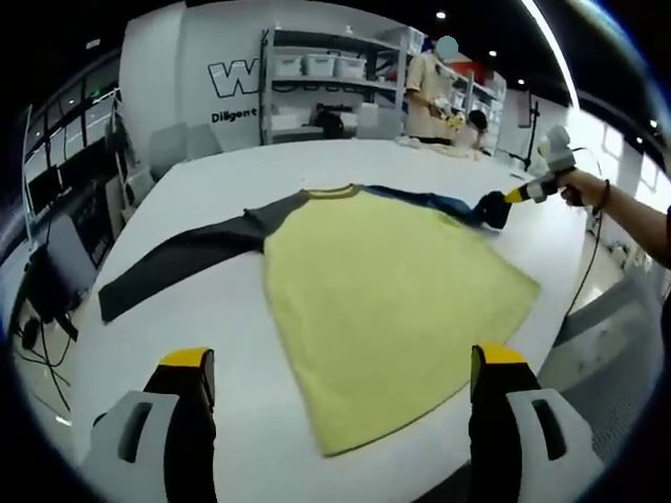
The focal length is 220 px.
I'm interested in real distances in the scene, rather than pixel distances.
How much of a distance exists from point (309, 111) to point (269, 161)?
1.936 meters

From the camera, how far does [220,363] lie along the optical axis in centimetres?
16.5

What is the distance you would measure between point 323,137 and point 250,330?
2.248 meters

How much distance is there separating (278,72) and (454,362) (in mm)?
2316

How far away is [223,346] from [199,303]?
70 mm

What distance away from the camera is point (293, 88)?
2084mm

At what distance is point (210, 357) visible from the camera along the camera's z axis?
0.088 metres

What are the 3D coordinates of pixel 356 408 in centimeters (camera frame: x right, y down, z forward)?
(1.3, 12.4, 14.3)

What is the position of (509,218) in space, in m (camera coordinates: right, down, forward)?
(0.439, -0.085, 0.452)

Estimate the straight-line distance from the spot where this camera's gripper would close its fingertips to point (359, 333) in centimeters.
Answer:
8.7

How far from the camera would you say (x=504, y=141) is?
3310 millimetres

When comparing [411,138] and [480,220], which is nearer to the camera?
[480,220]

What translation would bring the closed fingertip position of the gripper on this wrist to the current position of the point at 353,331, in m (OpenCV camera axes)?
(0.016, 0.027, 0.081)

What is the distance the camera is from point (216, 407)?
0.130m

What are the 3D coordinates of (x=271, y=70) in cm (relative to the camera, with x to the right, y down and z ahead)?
(-60.9, -158.6, 140.5)

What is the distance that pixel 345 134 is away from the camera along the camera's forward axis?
82.54 inches

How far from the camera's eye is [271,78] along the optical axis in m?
1.456

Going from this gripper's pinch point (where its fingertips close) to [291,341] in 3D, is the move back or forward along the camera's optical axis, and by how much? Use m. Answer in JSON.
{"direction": "forward", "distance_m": 0.070}

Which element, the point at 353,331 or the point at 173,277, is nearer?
the point at 353,331

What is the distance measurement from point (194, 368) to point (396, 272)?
0.246 metres

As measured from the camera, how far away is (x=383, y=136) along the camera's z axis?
2268 millimetres

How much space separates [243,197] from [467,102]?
12.520 ft

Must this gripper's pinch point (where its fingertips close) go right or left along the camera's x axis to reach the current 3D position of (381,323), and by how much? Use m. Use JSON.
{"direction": "right", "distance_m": 0.044}

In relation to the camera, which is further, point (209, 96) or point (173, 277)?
point (209, 96)

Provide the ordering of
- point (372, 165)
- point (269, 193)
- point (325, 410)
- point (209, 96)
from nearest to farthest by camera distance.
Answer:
point (325, 410)
point (269, 193)
point (372, 165)
point (209, 96)

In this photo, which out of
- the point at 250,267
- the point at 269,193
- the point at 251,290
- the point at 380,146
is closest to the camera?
the point at 251,290

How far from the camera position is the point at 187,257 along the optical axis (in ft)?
0.907
